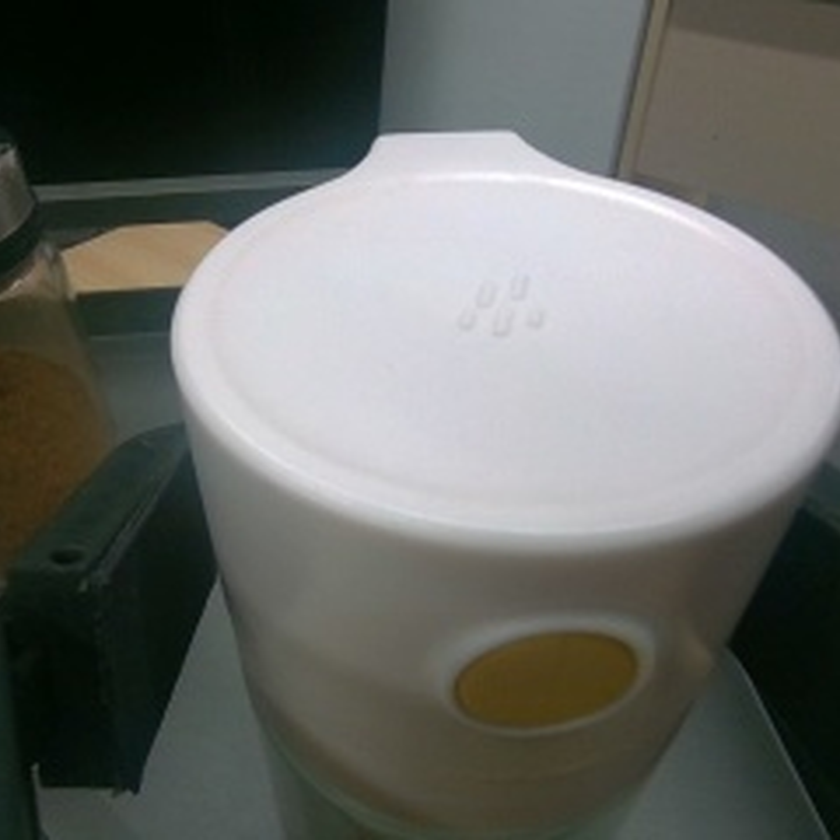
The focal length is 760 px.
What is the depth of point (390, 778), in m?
0.064
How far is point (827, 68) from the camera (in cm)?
121.1
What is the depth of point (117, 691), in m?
0.070
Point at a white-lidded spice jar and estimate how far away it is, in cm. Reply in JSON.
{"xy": [509, 474], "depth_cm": 4.6}
